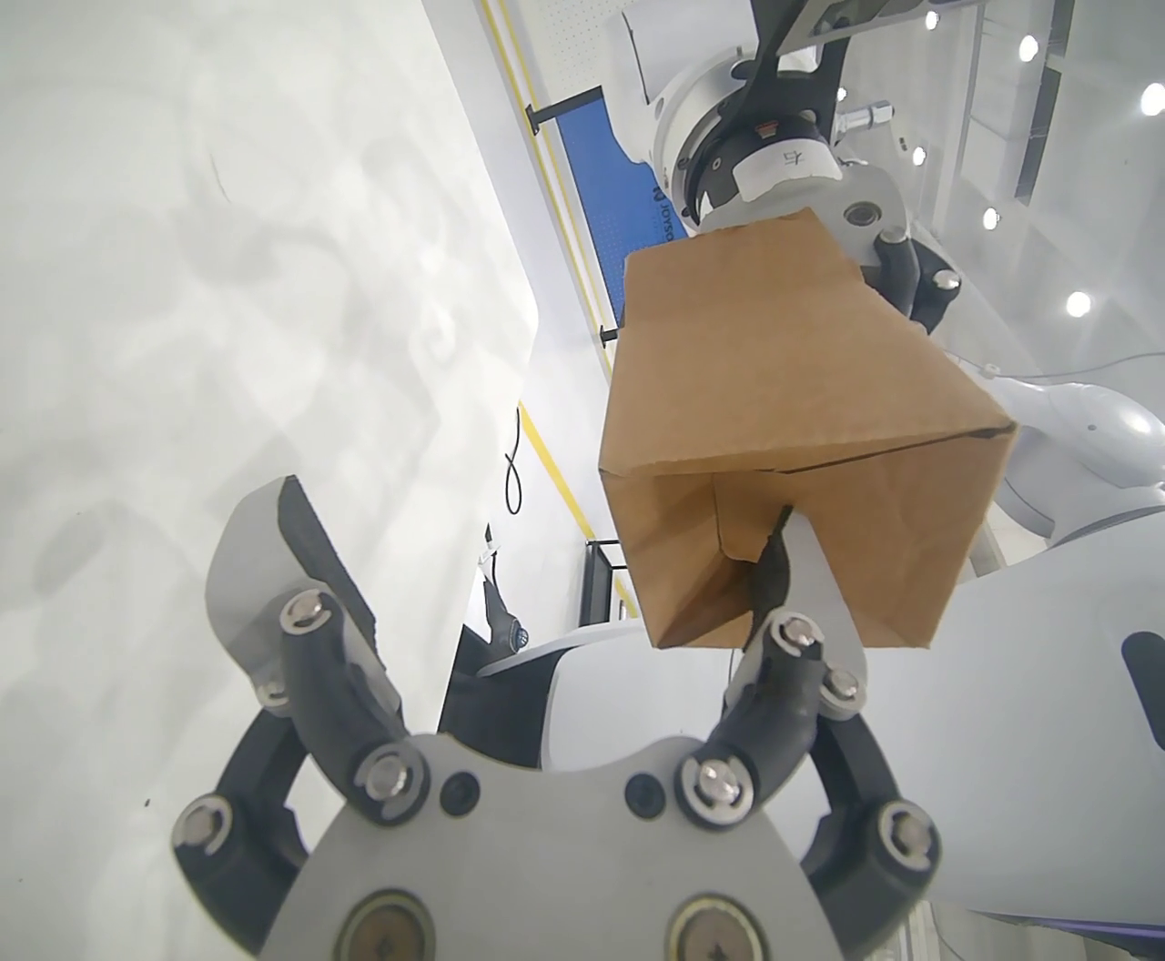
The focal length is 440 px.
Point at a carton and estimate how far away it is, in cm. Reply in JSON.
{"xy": [783, 382], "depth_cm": 10.3}
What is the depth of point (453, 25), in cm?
172.3
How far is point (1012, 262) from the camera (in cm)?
345.1
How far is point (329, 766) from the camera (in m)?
0.060
